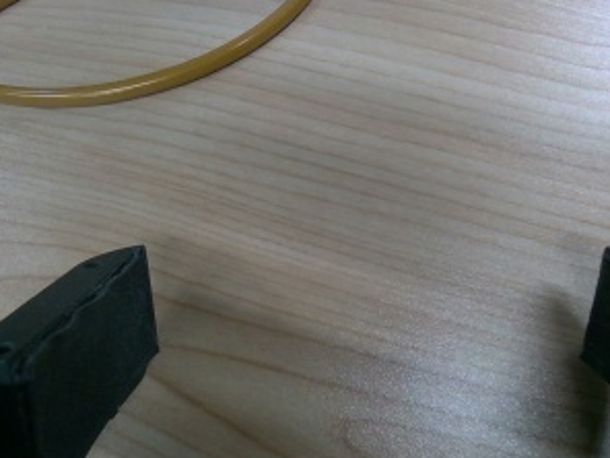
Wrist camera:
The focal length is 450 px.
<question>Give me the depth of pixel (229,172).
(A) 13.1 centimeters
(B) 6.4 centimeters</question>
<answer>(A) 13.1 centimeters</answer>
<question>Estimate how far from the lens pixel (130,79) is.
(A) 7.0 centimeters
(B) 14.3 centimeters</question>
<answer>(B) 14.3 centimeters</answer>
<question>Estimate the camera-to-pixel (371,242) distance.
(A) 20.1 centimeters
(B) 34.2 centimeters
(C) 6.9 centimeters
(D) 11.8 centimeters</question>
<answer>(D) 11.8 centimeters</answer>
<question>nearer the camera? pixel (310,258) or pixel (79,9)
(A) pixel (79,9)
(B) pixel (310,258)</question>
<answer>(B) pixel (310,258)</answer>
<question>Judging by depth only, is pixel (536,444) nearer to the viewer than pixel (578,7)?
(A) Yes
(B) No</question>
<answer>(A) Yes</answer>
